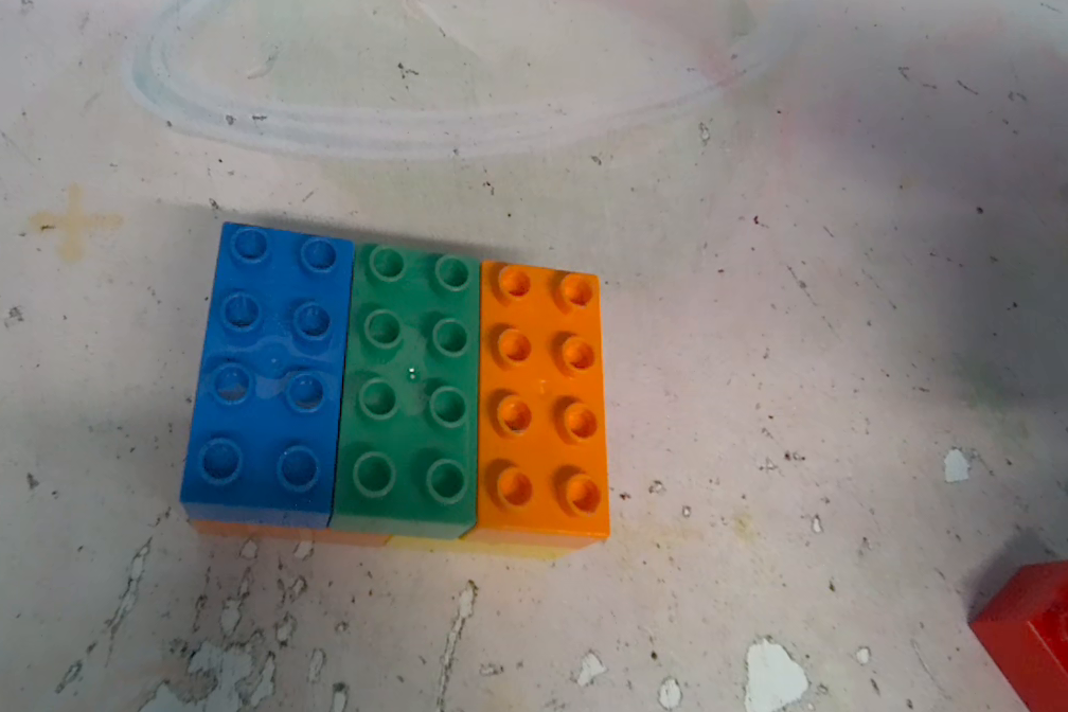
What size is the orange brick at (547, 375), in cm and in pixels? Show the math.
True size ≈ 6.5 cm
Edges: (535, 545), (555, 270)
Size in pixels = √((555 − 535)² + (545 − 270)²) = 276 px
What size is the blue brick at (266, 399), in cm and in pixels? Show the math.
True size ≈ 6.5 cm
Edges: (253, 523), (286, 231)
Size in pixels = √((286 − 253)² + (523 − 231)²) = 294 px
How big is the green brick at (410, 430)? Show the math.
True size ≈ 6.5 cm
Edges: (401, 535), (426, 251)
Size in pixels = √((426 − 401)² + (535 − 251)²) = 285 px
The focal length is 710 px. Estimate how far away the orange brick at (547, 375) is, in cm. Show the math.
Depth = focal length × true size ÷ size in pixels = 710 × 6.5 ÷ 276 = 16.7 cm
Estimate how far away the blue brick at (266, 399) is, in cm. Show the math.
Depth = focal length × true size ÷ size in pixels = 710 × 6.5 ÷ 294 = 15.7 cm
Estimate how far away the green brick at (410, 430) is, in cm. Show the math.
Depth = focal length × true size ÷ size in pixels = 710 × 6.5 ÷ 285 = 16.2 cm
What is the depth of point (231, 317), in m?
0.164
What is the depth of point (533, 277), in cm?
18.3
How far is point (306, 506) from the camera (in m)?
0.154
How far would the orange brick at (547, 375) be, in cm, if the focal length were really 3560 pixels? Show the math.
Depth = focal length × true size ÷ size in pixels = 3560 × 6.5 ÷ 276 = 83.8 cm
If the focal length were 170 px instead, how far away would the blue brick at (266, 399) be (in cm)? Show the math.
Depth = focal length × true size ÷ size in pixels = 170 × 6.5 ÷ 294 = 3.8 cm
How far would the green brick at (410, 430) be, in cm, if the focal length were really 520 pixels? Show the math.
Depth = focal length × true size ÷ size in pixels = 520 × 6.5 ÷ 285 = 11.9 cm
